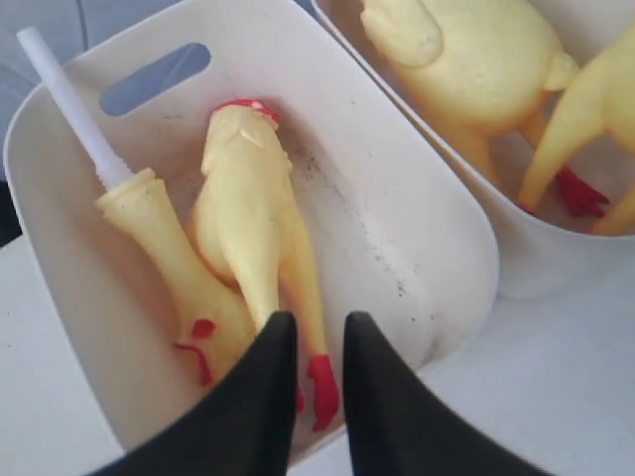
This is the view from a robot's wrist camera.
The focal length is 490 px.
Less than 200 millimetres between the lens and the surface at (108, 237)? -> No
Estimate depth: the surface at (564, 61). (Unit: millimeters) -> 265 millimetres
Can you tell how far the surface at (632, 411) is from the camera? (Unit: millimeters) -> 302 millimetres
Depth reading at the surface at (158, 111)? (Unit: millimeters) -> 333 millimetres
